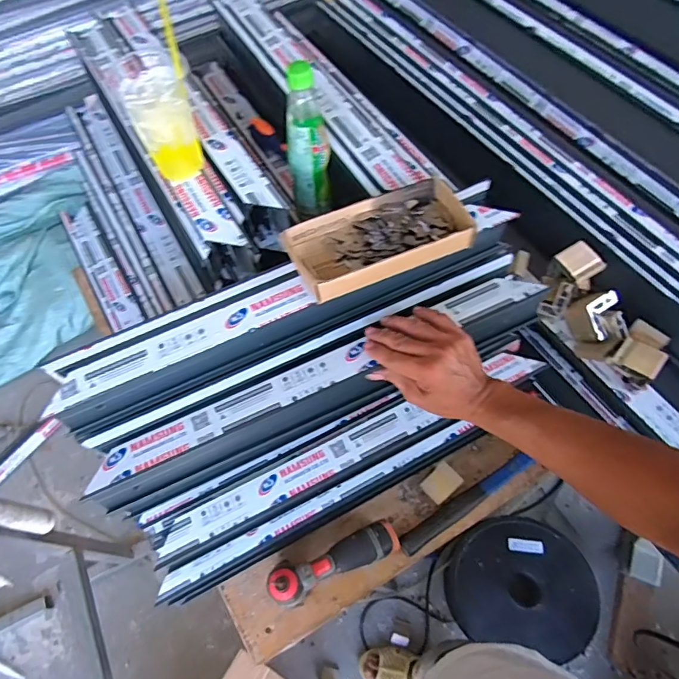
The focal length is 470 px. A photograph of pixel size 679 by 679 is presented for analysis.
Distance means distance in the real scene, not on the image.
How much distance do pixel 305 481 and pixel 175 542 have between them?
175 mm

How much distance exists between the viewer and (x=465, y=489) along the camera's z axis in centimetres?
73.1

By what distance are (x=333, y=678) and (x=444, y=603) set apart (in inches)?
13.72

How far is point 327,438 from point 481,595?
0.82 metres

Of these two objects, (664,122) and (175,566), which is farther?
(664,122)

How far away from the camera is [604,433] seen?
0.45 meters

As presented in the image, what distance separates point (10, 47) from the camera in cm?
171.1

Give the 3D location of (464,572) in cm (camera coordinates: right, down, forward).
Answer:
(31.6, 59.6, 117.0)

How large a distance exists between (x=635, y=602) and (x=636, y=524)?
100.1 centimetres

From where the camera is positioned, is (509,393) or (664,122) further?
(664,122)

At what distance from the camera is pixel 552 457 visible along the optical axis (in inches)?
18.17

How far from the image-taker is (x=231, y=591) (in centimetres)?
65.5

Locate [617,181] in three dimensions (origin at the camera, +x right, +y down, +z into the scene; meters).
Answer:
(0.392, -0.221, 0.723)

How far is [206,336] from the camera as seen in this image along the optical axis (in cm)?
50.9

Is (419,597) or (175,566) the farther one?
(419,597)

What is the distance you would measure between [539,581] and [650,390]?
744 mm

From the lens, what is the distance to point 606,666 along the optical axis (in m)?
1.13

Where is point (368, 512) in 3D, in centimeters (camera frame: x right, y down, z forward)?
(4.6, 27.9, 73.1)

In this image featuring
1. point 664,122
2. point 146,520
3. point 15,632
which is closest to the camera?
point 146,520

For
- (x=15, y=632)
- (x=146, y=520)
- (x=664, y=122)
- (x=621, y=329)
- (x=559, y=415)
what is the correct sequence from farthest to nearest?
(x=15, y=632) > (x=664, y=122) > (x=621, y=329) > (x=146, y=520) > (x=559, y=415)

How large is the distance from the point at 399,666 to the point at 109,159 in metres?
1.29

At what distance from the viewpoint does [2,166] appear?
171.5 centimetres

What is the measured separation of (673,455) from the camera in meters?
0.41
